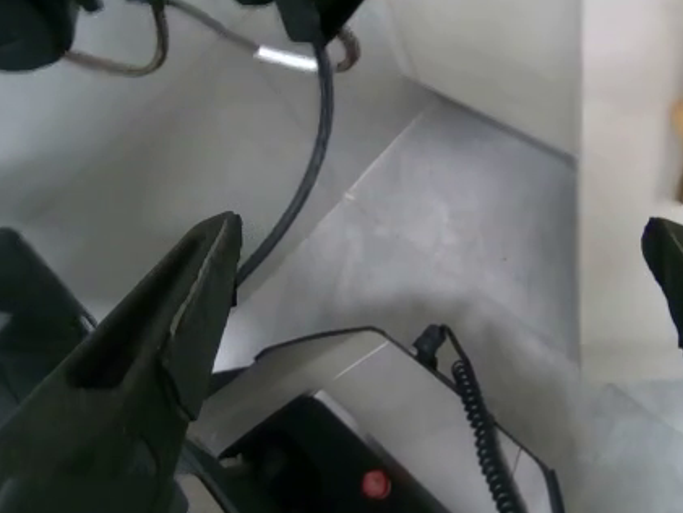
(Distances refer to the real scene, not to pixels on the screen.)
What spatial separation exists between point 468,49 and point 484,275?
361 mm

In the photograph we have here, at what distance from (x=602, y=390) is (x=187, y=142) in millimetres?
640

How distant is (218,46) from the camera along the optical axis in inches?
26.55

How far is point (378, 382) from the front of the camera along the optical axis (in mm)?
676

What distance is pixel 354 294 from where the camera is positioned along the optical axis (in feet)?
3.054

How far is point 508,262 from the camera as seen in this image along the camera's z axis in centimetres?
81.5

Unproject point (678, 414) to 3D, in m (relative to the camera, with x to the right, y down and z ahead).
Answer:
(0.416, 0.196, 0.617)

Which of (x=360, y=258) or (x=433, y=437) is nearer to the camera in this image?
(x=433, y=437)

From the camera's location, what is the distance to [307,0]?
196 millimetres

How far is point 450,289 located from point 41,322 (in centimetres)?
54.7

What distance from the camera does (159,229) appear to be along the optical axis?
0.793 meters

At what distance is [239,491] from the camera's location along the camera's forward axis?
59.2cm

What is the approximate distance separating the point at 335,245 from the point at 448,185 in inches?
9.16

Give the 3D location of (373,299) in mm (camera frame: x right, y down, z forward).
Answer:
(58, 73, 909)

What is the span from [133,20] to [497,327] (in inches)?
24.07

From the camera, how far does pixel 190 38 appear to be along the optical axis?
25.53 inches

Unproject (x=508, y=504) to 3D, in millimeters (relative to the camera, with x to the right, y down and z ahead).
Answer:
(184, 271, 573)

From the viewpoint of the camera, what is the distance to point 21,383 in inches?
20.00

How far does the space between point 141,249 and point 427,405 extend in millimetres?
455

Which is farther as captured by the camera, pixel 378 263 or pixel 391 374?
pixel 378 263
